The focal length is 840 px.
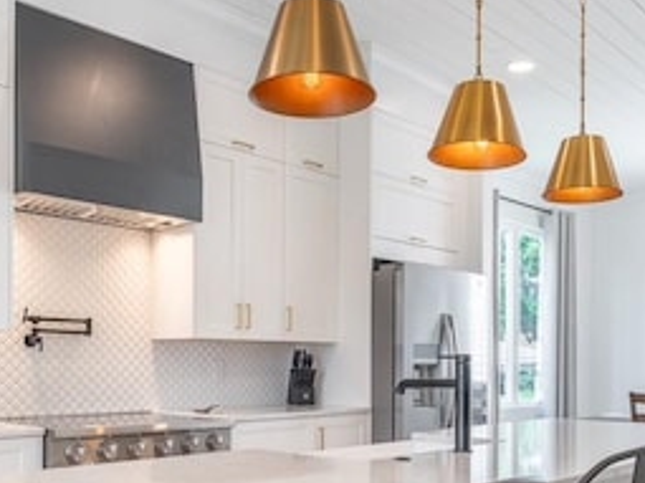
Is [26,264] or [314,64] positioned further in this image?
[26,264]

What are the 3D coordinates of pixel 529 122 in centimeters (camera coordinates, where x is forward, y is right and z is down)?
(619, 144, -81)

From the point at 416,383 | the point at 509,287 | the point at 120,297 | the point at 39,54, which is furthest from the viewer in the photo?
the point at 509,287

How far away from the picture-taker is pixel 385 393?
455cm

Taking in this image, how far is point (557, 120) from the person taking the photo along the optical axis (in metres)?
6.13

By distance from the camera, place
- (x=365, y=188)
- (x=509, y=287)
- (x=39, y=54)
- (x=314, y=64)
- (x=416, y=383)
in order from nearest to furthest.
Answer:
(x=314, y=64)
(x=416, y=383)
(x=39, y=54)
(x=365, y=188)
(x=509, y=287)

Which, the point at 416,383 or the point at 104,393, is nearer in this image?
the point at 416,383

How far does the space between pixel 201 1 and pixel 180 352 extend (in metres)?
1.72

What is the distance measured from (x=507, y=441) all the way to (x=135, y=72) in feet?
7.32

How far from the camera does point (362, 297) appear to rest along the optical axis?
4692 mm

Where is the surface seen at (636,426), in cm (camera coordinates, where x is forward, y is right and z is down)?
(333, 123, 74)

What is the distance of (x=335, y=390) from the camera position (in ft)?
15.4

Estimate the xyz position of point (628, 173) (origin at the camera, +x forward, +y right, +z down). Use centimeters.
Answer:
(776, 269, -56)

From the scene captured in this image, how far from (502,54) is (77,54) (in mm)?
2415

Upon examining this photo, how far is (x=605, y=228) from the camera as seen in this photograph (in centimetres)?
864

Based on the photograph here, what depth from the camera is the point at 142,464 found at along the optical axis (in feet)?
6.62

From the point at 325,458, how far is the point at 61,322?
77.0 inches

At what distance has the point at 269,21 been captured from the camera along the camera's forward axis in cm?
441

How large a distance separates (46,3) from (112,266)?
3.92 feet

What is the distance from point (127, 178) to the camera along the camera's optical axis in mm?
3572

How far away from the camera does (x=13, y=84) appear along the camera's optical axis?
132 inches

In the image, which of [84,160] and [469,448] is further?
[84,160]

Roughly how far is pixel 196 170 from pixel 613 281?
19.1 feet
